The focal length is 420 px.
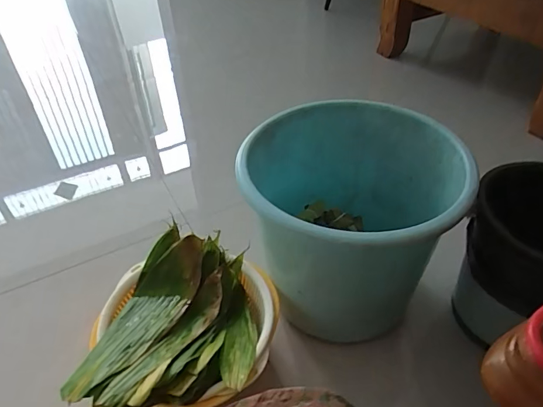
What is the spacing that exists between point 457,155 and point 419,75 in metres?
1.124

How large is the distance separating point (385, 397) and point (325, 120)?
21.04 inches

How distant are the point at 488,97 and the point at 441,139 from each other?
1.066 meters

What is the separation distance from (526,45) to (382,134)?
0.947m

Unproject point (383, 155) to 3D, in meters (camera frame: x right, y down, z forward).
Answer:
(0.196, -0.084, 0.741)

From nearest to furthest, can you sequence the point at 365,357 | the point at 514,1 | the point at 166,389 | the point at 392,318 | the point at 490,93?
the point at 166,389, the point at 392,318, the point at 365,357, the point at 514,1, the point at 490,93

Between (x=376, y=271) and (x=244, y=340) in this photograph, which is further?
(x=244, y=340)

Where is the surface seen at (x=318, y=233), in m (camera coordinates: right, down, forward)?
(0.058, 0.038, 0.527)

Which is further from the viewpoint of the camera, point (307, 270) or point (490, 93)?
point (490, 93)

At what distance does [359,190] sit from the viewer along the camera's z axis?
811 mm

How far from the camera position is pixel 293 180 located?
78.7 cm

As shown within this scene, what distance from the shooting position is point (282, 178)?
773 millimetres

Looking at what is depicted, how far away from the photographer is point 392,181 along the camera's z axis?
774mm

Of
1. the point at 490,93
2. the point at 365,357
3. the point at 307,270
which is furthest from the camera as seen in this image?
the point at 490,93

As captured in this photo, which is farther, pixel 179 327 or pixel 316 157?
pixel 316 157

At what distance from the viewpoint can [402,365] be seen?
0.807 m

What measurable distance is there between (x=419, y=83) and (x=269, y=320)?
132.1 centimetres

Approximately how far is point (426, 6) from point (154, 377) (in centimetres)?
138.3

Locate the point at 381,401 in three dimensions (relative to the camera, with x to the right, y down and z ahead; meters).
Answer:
(0.210, 0.378, 0.808)

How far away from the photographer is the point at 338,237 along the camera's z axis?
20.44 inches

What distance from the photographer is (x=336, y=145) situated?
745 millimetres

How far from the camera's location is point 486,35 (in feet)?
5.090

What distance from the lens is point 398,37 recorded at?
4.946 feet
